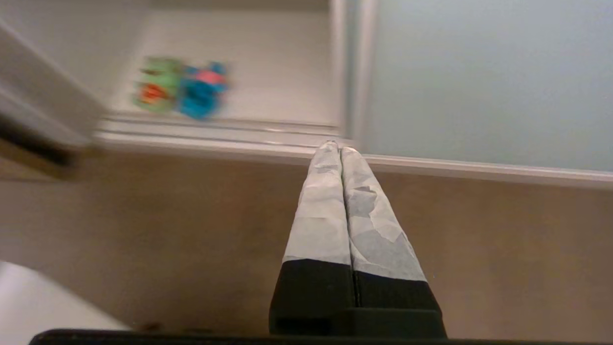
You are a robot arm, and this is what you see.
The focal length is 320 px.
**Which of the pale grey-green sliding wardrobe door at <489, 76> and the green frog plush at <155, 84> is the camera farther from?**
It would be the green frog plush.

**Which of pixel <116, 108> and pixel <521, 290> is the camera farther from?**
It would be pixel <116, 108>.

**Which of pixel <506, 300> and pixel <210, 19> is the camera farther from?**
It would be pixel <210, 19>.

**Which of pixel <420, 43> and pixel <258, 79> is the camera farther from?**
It would be pixel <258, 79>.

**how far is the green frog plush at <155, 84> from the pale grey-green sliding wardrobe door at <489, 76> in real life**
Close to 0.896 m.

